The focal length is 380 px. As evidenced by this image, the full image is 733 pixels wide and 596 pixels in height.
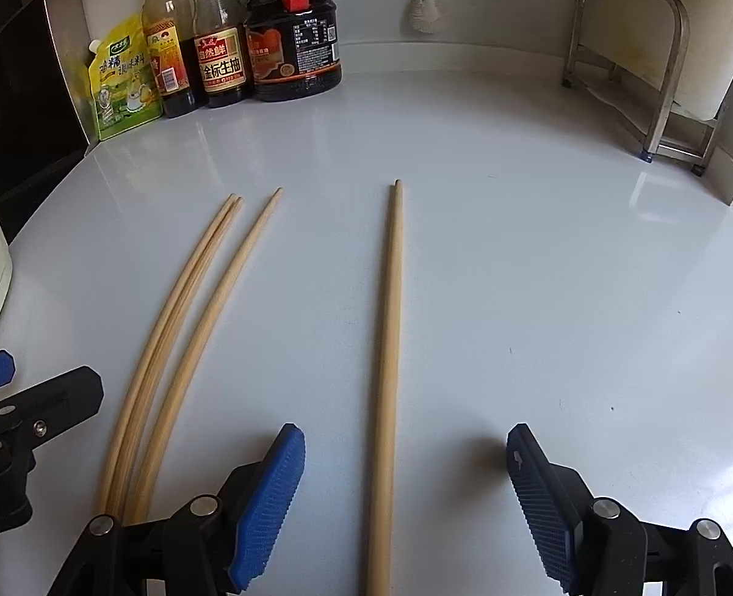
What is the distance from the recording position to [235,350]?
0.503 ft

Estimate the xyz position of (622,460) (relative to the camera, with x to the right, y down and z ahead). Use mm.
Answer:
(93, 57, 104)

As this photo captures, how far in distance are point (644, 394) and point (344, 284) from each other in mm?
141

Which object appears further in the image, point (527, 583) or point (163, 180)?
point (163, 180)

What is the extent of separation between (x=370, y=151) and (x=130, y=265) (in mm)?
181

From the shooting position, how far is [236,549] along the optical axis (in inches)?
2.46

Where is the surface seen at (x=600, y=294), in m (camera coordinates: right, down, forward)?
(0.112, -0.005, 0.156)

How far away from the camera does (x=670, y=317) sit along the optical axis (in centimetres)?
14.3

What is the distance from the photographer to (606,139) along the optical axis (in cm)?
27.6

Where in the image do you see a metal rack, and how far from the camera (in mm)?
(647, 70), 224 mm

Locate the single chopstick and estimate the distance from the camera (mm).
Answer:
(385, 417), 126 mm

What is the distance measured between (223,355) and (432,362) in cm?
8.8

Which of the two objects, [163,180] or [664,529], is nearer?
[664,529]

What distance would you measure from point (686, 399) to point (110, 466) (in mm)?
247

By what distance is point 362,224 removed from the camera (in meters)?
0.200

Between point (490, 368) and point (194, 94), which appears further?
point (194, 94)

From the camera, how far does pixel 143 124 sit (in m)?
0.430

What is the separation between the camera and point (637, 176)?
0.232 meters

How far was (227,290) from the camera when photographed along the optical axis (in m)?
0.176
